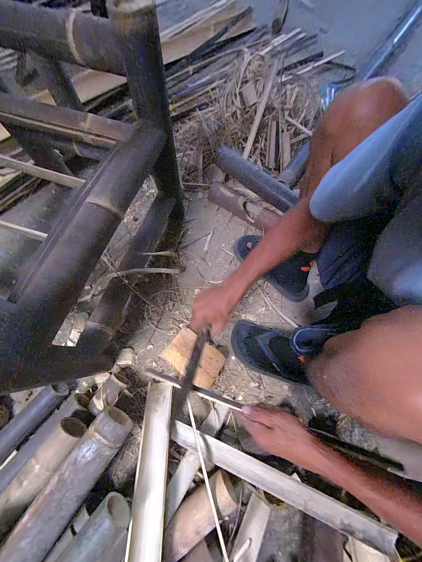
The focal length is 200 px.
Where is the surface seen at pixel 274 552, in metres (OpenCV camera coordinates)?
(0.144, 0.623, 0.454)

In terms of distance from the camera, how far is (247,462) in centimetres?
45.9

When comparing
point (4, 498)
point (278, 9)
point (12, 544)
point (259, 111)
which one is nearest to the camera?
point (12, 544)

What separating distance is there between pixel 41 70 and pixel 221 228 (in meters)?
0.60

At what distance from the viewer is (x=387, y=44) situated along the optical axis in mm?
1074

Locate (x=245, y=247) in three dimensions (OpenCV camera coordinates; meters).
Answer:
(0.120, -0.116, 0.724)

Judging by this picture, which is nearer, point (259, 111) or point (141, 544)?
point (141, 544)

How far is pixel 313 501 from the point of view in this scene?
0.41 metres

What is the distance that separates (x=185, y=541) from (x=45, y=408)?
445 millimetres

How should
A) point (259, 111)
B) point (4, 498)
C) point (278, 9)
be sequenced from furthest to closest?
point (278, 9), point (259, 111), point (4, 498)

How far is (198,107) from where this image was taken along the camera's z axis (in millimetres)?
879

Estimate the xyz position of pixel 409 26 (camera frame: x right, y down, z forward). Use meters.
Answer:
(0.982, -1.265, 1.069)

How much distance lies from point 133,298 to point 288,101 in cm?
92.2

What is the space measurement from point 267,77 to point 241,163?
0.987 feet

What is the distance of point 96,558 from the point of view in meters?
0.35

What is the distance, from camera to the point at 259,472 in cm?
44.9

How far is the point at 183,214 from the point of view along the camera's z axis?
30.34 inches

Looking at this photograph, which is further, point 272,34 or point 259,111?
point 272,34

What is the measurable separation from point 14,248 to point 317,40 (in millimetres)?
1628

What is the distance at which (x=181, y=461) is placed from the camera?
49.2cm

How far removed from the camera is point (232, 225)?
773 millimetres

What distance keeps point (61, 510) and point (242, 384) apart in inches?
18.10

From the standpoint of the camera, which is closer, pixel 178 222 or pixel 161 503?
pixel 161 503
